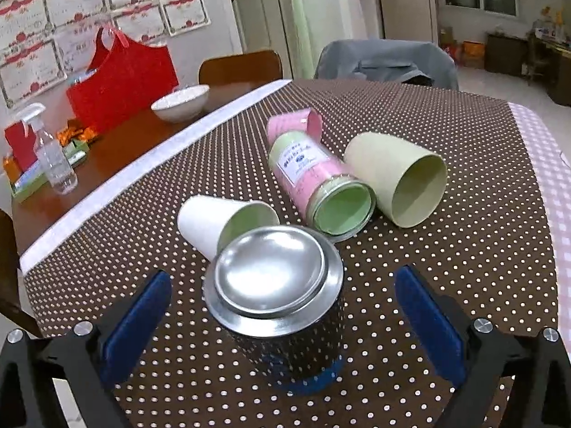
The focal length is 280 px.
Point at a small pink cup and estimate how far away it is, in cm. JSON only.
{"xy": [308, 121], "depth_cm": 39.1}
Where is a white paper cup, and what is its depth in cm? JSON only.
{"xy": [209, 221], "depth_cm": 22.5}
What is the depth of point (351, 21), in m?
1.945
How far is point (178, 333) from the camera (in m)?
0.205
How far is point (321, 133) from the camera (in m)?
0.430
